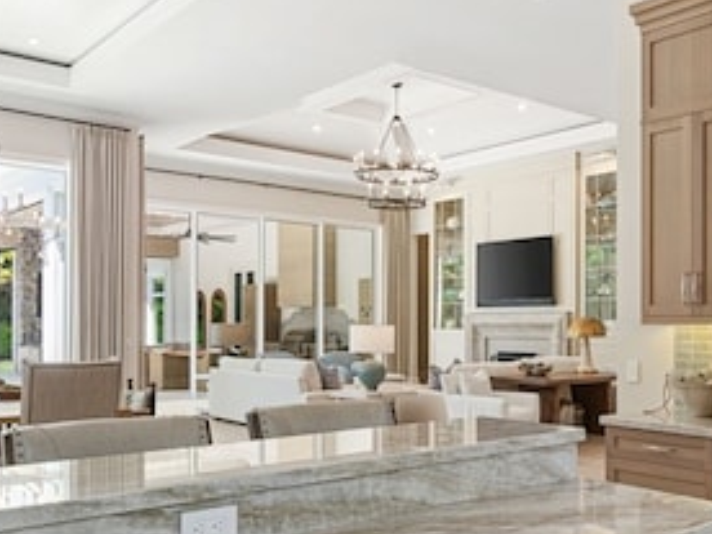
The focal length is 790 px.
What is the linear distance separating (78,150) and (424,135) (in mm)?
4097

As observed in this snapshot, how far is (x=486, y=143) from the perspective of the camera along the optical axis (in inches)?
410

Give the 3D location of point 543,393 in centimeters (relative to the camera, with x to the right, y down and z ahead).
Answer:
(194, 130, 789)

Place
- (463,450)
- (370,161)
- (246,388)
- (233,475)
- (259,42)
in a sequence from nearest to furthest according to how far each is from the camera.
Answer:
(233,475)
(463,450)
(259,42)
(370,161)
(246,388)

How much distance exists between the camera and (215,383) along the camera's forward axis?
9827 millimetres

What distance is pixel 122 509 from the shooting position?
1.45m

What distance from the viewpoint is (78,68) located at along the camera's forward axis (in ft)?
24.8

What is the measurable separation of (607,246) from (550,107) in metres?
2.14

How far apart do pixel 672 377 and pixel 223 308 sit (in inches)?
336

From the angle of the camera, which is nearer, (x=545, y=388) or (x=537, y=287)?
(x=545, y=388)

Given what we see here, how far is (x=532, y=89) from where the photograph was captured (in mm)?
7171

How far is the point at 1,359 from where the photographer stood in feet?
28.3

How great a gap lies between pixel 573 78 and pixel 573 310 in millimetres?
3658

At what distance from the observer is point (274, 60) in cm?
675

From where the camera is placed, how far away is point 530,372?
26.6 feet

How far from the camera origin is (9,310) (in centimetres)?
873

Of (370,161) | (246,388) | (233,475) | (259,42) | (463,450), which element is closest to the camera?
(233,475)

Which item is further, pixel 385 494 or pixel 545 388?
pixel 545 388

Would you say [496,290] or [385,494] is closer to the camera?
[385,494]

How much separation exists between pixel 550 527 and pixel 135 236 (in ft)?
25.5

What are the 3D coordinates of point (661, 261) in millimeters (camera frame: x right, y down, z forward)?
(1407, -24, 3492)

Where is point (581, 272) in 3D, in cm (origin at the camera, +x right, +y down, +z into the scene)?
(283, 7, 959)

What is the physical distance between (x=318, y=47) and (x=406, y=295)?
6436 mm
